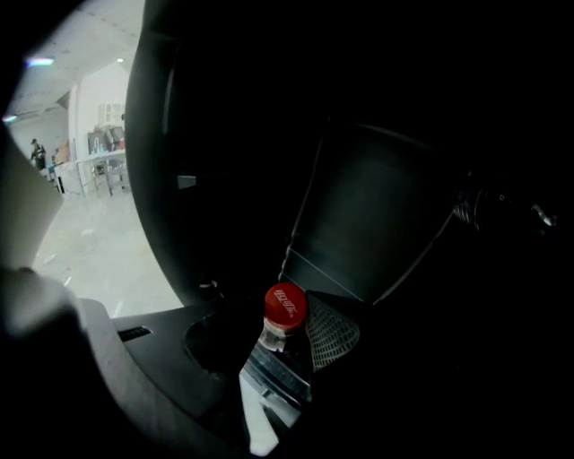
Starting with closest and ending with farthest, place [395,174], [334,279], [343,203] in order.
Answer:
[395,174] < [343,203] < [334,279]

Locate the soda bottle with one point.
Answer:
[284, 307]

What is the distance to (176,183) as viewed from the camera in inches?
4.78

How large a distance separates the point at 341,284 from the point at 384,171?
26.5 cm

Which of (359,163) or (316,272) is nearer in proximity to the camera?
(359,163)

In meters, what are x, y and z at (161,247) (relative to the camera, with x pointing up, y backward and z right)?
(-0.028, -0.143, -0.169)

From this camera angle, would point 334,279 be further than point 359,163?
Yes

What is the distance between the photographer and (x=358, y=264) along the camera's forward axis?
26.9 centimetres

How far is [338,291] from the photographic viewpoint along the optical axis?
1.028ft

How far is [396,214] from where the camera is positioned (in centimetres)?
20.0

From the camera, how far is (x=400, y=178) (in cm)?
18.2

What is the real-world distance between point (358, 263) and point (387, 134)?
0.26 meters

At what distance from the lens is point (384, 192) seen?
0.21 m

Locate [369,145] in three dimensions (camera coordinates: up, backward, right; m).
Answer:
(0.147, -0.199, 0.150)

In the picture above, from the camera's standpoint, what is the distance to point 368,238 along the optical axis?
9.65 inches

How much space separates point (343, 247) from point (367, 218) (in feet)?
0.28

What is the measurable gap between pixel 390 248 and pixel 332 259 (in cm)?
13.2

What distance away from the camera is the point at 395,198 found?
0.20m
